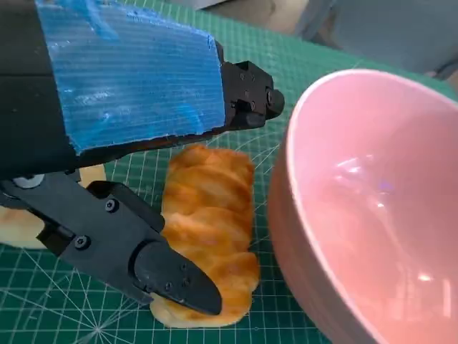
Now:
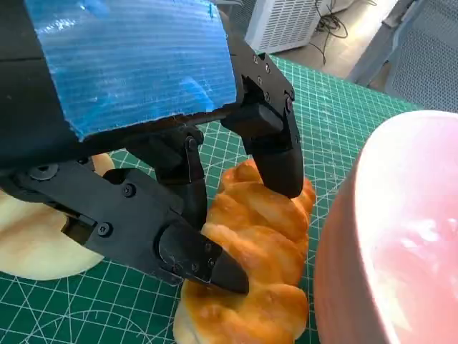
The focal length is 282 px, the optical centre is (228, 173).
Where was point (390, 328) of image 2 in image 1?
[309, 230]
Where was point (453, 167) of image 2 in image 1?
[370, 114]
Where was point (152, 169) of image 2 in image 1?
hidden
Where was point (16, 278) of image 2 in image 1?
[26, 249]
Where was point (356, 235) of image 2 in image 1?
[289, 175]
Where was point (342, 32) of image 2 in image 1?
out of view
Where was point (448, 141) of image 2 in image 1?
[364, 94]
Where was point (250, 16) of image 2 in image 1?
out of view
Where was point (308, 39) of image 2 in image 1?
out of view
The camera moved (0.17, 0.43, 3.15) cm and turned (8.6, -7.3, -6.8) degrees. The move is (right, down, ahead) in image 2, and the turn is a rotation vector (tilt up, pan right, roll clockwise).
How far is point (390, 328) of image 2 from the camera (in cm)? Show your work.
In image 1: (309, 230)
Lens distortion: small
With the camera's turn undone = (309, 230) rotated by (-8.6, 7.3, 6.8) degrees = (344, 292)
Disparity in x = 344 - 390 = -46 px
Pixels from centre = 344 - 228 = 116 px
Depth = (focal length * move right - pixels from centre * move ahead) / disparity = (282 * 0.17 - 116 * 3.15) / (-46) = (47.94 - 365.4) / (-46) = -317.46 / (-46) = 6.9 cm
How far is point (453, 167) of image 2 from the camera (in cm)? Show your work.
In image 1: (370, 114)
Lens distortion: small
With the camera's turn undone = (370, 114) rotated by (-8.6, 7.3, 6.8) degrees = (420, 175)
Disparity in x = 420 - 453 = -33 px
Pixels from centre = 420 - 228 = 192 px
Depth = (focal length * move right - pixels from centre * move ahead) / disparity = (282 * 0.17 - 192 * 3.15) / (-33) = (47.94 - 604.8) / (-33) = -556.86 / (-33) = 16.9 cm
